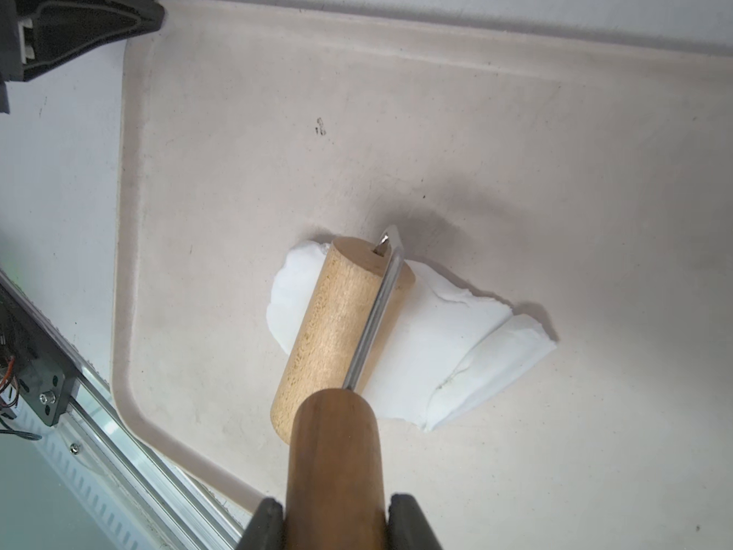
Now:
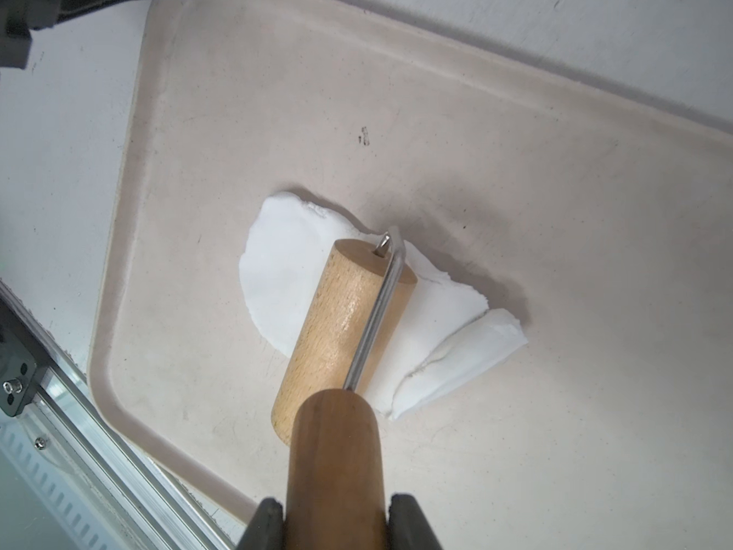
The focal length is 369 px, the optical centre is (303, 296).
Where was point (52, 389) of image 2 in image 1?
[81, 399]
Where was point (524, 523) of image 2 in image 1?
[524, 494]
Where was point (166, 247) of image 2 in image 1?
[162, 257]
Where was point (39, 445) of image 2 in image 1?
[74, 451]
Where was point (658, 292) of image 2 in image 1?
[626, 236]
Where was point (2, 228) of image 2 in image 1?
[31, 259]
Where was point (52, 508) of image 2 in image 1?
[89, 509]
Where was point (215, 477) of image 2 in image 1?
[227, 471]
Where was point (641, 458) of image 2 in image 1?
[636, 414]
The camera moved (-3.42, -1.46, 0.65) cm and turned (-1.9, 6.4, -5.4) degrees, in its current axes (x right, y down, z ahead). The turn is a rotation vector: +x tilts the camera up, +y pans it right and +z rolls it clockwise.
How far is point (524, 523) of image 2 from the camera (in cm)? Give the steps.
Same point in image 1: (524, 494)
Lens distortion: small, but non-square pixels can throw off triangulation
Estimated depth ≈ 18.9 cm
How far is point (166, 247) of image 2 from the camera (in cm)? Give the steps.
Same point in image 1: (162, 257)
Lens distortion: small
Corrected for the turn = (162, 257) rotated by (1.9, -6.4, 5.4) degrees = (117, 226)
Shift in x = 117 − 166 = -49 px
Pixels from centre = 117 − 303 = -186 px
Depth = (focal length × move right − pixels from centre × move ahead) / shift = (369 × (-3.42) − (-186) × 0.65) / (-49) = (-1261.98 − (-120.9)) / (-49) = -1141.08 / (-49) = 23.3 cm
